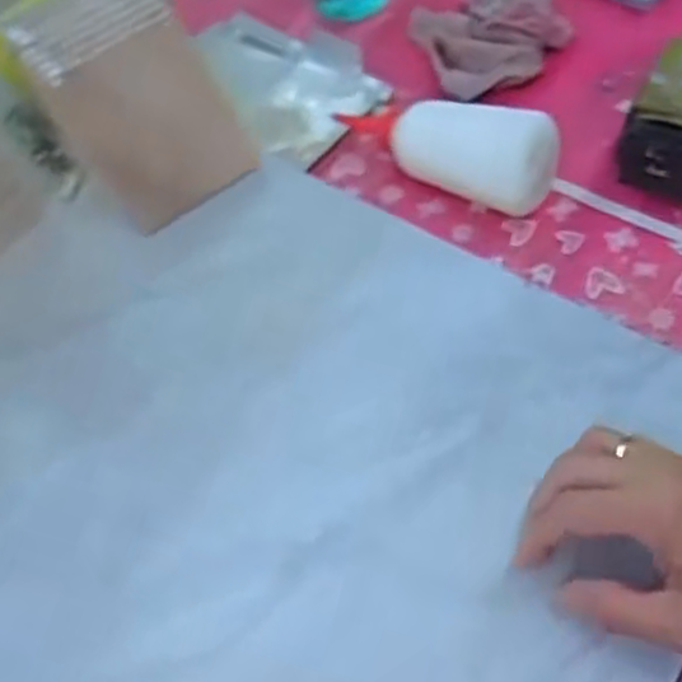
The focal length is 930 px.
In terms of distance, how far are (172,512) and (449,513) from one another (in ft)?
0.483

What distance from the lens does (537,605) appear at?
1.483 ft

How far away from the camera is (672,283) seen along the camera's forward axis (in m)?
0.541

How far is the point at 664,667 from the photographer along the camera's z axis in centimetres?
41.7

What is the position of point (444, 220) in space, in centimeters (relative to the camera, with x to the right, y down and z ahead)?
(6.9, -8.0, 59.9)

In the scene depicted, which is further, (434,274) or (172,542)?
(434,274)

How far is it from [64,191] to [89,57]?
107mm

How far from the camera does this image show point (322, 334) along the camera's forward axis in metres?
0.554

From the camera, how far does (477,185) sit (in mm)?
576

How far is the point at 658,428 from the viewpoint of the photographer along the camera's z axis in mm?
495

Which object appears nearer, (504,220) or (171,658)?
(171,658)

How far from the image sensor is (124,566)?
502mm

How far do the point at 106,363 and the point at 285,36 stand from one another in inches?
11.61

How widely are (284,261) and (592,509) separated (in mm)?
255

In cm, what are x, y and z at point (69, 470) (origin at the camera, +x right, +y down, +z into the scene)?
(-14.5, 6.9, 53.6)

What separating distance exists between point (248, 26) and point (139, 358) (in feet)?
0.977

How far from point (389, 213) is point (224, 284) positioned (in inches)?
4.41

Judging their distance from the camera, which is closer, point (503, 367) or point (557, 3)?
point (503, 367)

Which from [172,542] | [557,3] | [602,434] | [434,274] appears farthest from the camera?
[557,3]

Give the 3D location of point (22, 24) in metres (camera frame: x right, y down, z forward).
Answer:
(-0.189, -0.192, 0.577)

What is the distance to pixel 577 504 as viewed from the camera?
419 millimetres

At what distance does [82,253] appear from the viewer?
610 millimetres

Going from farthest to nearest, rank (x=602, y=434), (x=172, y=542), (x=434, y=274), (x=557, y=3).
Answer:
(x=557, y=3), (x=434, y=274), (x=172, y=542), (x=602, y=434)
